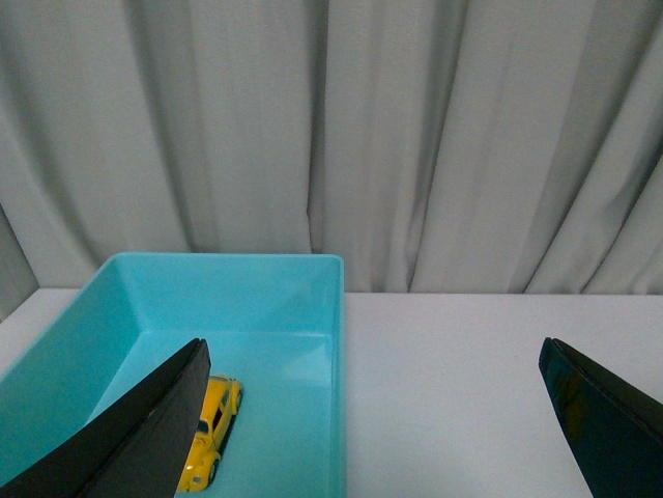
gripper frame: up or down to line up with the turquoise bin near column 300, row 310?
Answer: Down
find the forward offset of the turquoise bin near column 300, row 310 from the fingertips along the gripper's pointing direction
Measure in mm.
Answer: 292mm
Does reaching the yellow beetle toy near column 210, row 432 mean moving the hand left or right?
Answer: Left
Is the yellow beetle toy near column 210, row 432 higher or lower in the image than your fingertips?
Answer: Lower
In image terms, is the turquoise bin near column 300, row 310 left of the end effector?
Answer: Yes
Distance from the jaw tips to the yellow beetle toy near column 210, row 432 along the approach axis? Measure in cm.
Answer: 13.9cm
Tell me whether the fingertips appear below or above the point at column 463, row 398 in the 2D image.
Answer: Above
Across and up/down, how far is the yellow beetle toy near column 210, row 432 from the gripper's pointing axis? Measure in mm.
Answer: Left: 106mm, down: 220mm
